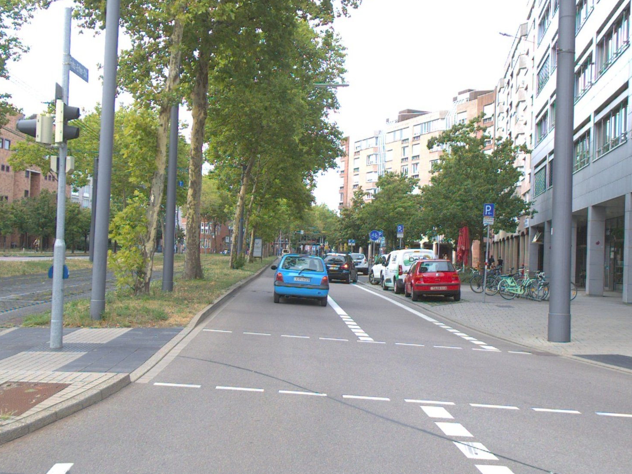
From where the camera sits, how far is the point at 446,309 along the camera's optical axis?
21.4 m

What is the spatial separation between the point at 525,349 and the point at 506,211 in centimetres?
2658

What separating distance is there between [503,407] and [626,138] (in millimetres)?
21188

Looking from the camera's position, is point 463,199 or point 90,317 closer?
point 90,317

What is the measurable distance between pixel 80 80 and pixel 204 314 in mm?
5662

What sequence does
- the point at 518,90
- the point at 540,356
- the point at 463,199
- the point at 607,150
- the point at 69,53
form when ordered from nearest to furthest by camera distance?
1. the point at 69,53
2. the point at 540,356
3. the point at 607,150
4. the point at 463,199
5. the point at 518,90

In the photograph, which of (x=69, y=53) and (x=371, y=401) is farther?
(x=69, y=53)

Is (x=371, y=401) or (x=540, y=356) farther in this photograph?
(x=540, y=356)

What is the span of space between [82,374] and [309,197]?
66.4 m

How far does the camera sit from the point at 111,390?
7017mm

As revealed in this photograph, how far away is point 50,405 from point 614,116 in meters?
26.1

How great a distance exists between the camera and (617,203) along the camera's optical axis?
29.0 metres

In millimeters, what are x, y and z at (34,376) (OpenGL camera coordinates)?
(-3115, -1471, -7684)

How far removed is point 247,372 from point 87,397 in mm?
2613

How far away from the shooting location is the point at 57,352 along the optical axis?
9.75 meters

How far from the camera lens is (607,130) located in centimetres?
2897

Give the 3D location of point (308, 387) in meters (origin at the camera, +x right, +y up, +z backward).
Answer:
(-0.09, -1.67, -8.12)

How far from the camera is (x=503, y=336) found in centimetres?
1535

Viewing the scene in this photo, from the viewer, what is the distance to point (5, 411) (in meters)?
5.94

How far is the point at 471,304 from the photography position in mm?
22558

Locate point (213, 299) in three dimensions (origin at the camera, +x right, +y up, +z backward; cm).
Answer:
(-268, -155, -1818)

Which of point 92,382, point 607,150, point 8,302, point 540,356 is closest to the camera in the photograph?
point 92,382

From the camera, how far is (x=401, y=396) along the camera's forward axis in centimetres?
794
